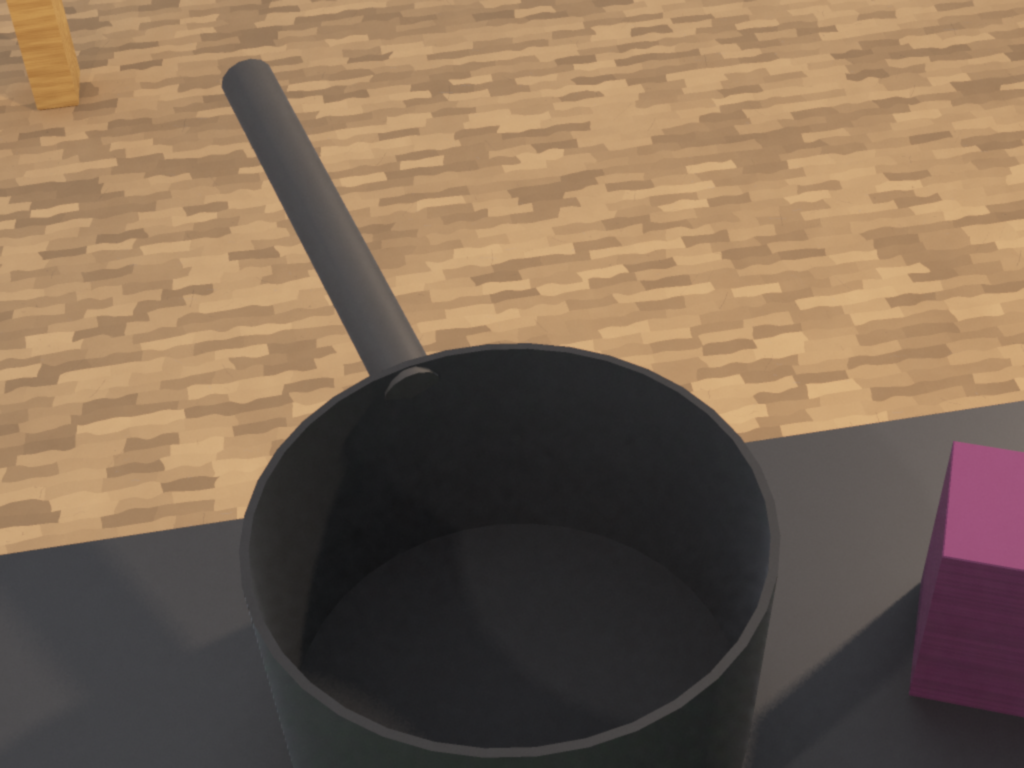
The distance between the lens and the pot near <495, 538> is 2.0 ft.
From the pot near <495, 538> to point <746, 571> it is 0.4 ft.
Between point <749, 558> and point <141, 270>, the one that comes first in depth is point <749, 558>.
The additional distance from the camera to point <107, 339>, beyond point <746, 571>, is 4.6 ft.
